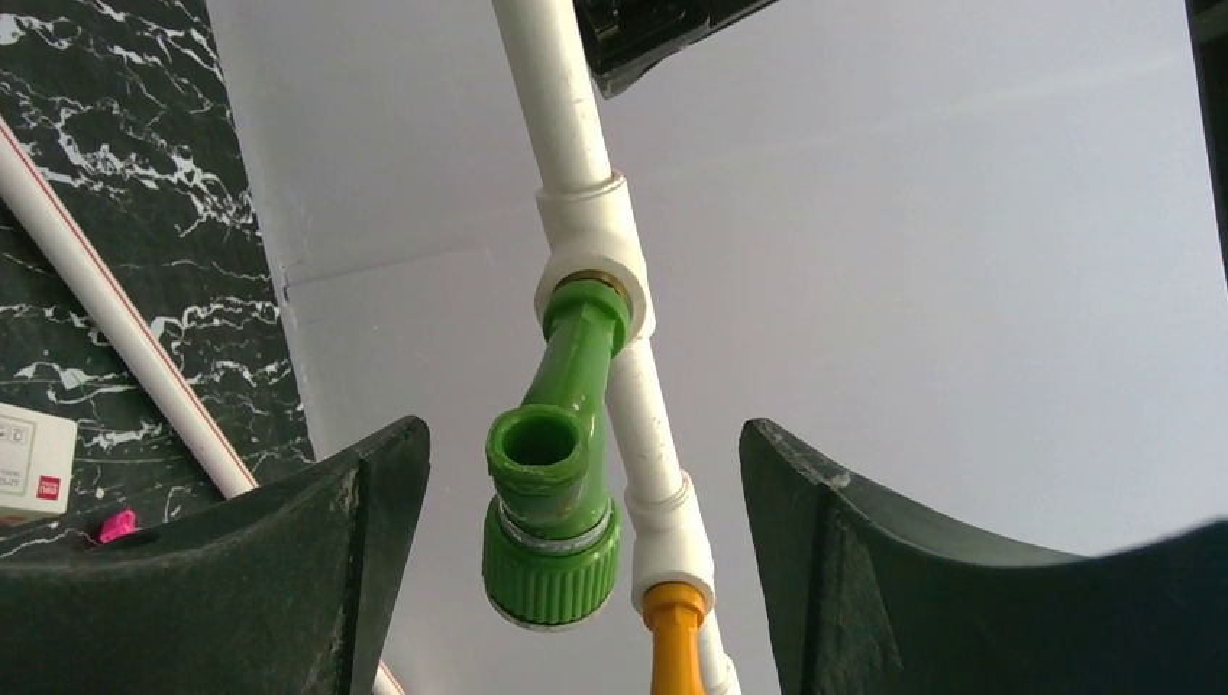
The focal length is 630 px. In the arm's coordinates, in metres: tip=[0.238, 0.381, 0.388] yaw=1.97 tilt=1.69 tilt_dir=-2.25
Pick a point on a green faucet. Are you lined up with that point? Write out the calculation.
Green faucet: at (556, 493)
Going straight down, the gripper lands at: (582, 428)
Offset right in the picture ≈ -0.003 m
Offset up in the picture ≈ -0.030 m
Picture right, in the arm's axes = (cos(yaw), sin(yaw)) = (cos(1.97), sin(1.97)) = (-0.389, 0.921)
Picture up, in the arm's axes = (-sin(yaw), cos(yaw)) = (-0.921, -0.389)
Move = offset right × picture right + offset up × picture up = -0.003 × (-0.389, 0.921) + (-0.030) × (-0.921, -0.389) = (0.029, 0.009) m
Goal = tip + move = (0.238, 0.381) + (0.029, 0.009) = (0.267, 0.390) m
Distance to move = √(0.029² + 0.009²) = 0.030 m
Lined up (within 0.02 m)? 0.030 ≥ 0.02, so no
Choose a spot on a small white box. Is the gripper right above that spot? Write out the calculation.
Small white box: at (29, 462)
Going straight down, the gripper lands at: (582, 428)
Offset right in the picture ≈ 0.024 m, after correcting for the viewing angle (in raw pixels, the point is left of the landing spot)
Offset up in the picture ≈ 0.165 m, after correcting for the viewing angle (in raw pixels, the point is below the landing spot)
Picture right, in the arm's axes = (cos(yaw), sin(yaw)) = (cos(1.97), sin(1.97)) = (-0.389, 0.921)
Picture up, in the arm's axes = (-sin(yaw), cos(yaw)) = (-0.921, -0.389)
Move = offset right × picture right + offset up × picture up = 0.024 × (-0.389, 0.921) + 0.165 × (-0.921, -0.389) = (-0.161, -0.042) m
Goal = tip + move = (0.238, 0.381) + (-0.161, -0.042) = (0.077, 0.339) m
Distance to move = √((-0.161)² + (-0.042)²) = 0.166 m
Lined up (within 0.02 m)? 0.166 ≥ 0.02, so no
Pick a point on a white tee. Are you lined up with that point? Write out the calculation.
White tee: at (593, 246)
Going straight down, the gripper lands at: (582, 428)
Offset right in the picture ≈ -0.027 m
Offset up in the picture ≈ 0.073 m
Picture right, in the arm's axes = (cos(yaw), sin(yaw)) = (cos(1.97), sin(1.97)) = (-0.389, 0.921)
Picture up, in the arm's axes = (-sin(yaw), cos(yaw)) = (-0.921, -0.389)
Move = offset right × picture right + offset up × picture up = -0.027 × (-0.389, 0.921) + 0.073 × (-0.921, -0.389) = (-0.057, -0.053) m
Goal = tip + move = (0.238, 0.381) + (-0.057, -0.053) = (0.181, 0.328) m
Distance to move = √((-0.057)² + (-0.053)²) = 0.078 m
Lined up (within 0.02 m)? 0.078 ≥ 0.02, so no
